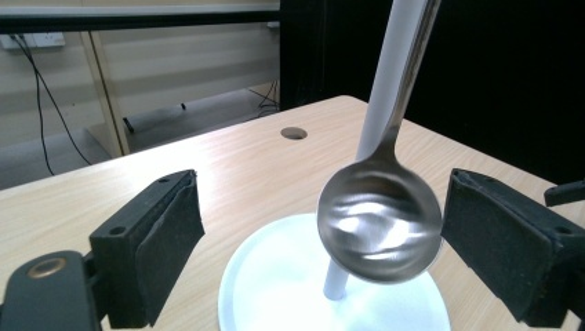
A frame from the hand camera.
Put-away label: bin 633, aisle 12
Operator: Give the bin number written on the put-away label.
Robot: Bin 633
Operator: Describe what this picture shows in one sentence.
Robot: A shiny metal ladle is in front of a white pole with a round white base on a light wooden table, with dark gripper jaws on either side.
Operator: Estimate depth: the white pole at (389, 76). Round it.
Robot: 15 centimeters
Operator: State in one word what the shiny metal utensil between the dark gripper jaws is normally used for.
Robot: Serving
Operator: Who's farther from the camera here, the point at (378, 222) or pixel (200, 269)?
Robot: pixel (200, 269)
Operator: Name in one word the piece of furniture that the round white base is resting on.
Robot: Table
